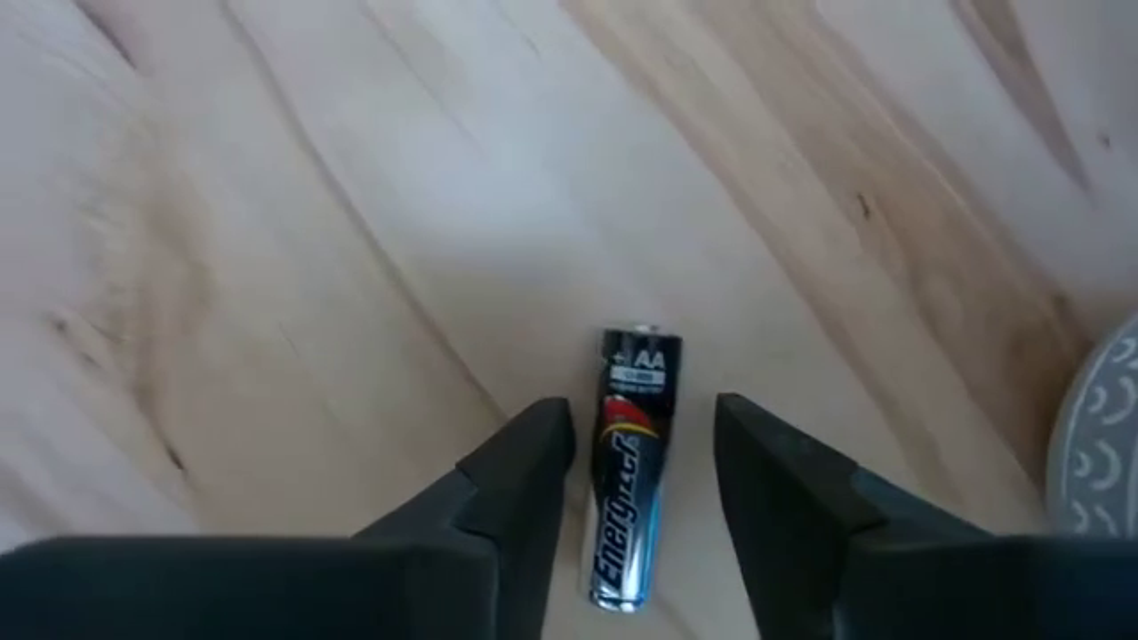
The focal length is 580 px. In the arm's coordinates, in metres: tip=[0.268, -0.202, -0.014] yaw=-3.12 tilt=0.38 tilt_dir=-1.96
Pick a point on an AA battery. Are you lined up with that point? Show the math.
AA battery: pixel (626, 466)
Spot straight below the gripper: (633, 421)
Gap right in the image ~ -0.006 m
Gap up in the image ~ -0.004 m
Image right, in the arm's axes = (cos(yaw), sin(yaw)) = (cos(-3.12), sin(-3.12)) = (-1.000, -0.022)
Image up, in the arm's axes = (-sin(yaw), cos(yaw)) = (0.022, -1.000)
Move = gap right * image right + gap up * image up = -0.006 * (-1.000, -0.022) + (-0.004) * (0.022, -1.000) = (0.006, 0.004) m
New position = tip + move = (0.268, -0.202) + (0.006, 0.004) = (0.274, -0.198) m
Length of the move = sqrt(0.006**2 + 0.004**2) = 0.007 m
Lined up (within 0.02 m)? 0.007 < 0.02, so yes
